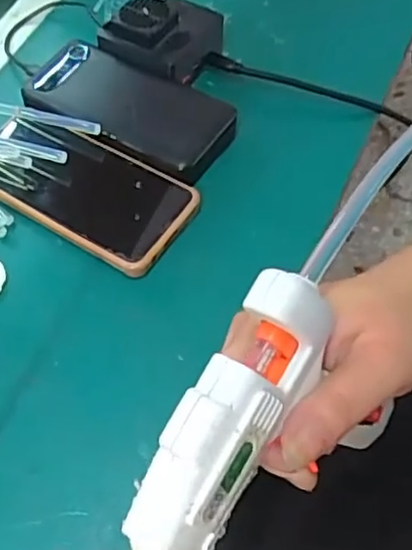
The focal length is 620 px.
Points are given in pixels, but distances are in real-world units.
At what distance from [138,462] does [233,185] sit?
21.3 cm

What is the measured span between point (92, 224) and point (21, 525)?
0.649 feet

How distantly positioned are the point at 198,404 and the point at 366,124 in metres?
0.34

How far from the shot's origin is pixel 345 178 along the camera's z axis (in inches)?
19.12

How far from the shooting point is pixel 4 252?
0.42 m

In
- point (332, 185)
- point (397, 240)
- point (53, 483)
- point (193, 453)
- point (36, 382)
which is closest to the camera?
point (193, 453)

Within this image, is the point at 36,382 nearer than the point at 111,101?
Yes

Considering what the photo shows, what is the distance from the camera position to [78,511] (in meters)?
0.33

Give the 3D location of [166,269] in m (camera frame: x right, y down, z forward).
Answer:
(-0.028, -0.002, 0.418)

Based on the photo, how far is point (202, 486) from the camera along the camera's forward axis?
20.9 cm

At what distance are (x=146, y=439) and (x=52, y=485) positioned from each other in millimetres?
60

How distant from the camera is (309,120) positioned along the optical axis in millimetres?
500

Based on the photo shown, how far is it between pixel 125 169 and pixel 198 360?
0.503 feet

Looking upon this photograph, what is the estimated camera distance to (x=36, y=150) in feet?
1.42

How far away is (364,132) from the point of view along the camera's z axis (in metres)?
0.50

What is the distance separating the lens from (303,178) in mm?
481

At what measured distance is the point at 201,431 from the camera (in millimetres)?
211

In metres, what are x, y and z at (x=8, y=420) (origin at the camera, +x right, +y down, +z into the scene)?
(-0.119, 0.088, 0.355)

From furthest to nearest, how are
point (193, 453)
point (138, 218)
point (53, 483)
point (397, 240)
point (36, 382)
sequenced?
point (397, 240) > point (138, 218) > point (36, 382) > point (53, 483) > point (193, 453)

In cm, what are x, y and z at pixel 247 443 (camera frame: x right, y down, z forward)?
(1.4, 6.0, 22.0)

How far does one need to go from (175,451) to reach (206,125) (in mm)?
294

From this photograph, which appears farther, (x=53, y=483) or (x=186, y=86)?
(x=186, y=86)

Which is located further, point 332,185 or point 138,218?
point 332,185
